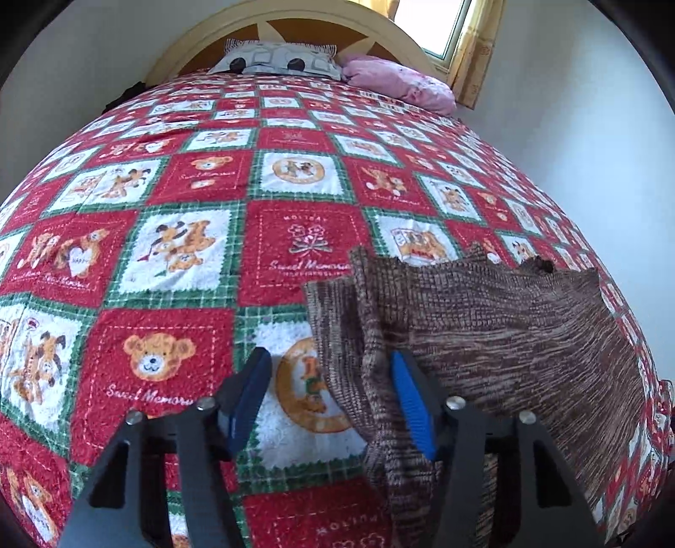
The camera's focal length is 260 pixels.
What's the camera depth reading for the surface at (205, 301) (metres)?
approximately 0.133 m

How far is the surface at (241, 398) from where the picture was taken (metres)?
approximately 0.077 m

Which of the surface at (230, 184) or the surface at (353, 266) is the shorter distance from the camera?
the surface at (353, 266)

Report the depth value at the surface at (191, 285). (in metres)
approximately 0.136 m

quick q: the surface at (314, 137) under 0.4 m from the cam? True or false?
true

Does the surface at (306, 256) sit beyond the 0.08 m mark from the camera? True or false?
true

Based on this photo, what's the distance between the surface at (353, 266) and the surface at (241, 398) (metres)?
approximately 0.087 m

